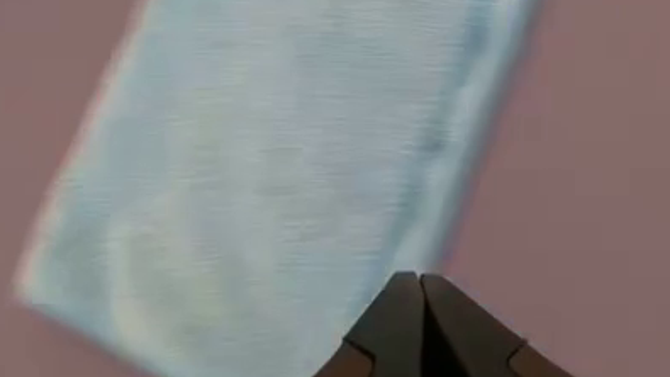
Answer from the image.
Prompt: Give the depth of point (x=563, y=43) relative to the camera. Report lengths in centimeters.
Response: 18.7 cm or so.

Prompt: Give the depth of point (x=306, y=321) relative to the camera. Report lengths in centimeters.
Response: 18.5 cm or so.

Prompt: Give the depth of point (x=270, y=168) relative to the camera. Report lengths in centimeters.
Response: 20.6 cm or so.

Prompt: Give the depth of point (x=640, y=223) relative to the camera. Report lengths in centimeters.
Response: 16.2 cm or so.

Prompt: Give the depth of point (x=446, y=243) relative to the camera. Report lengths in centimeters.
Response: 17.9 cm or so.

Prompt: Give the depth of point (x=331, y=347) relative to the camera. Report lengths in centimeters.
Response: 17.8 cm or so.

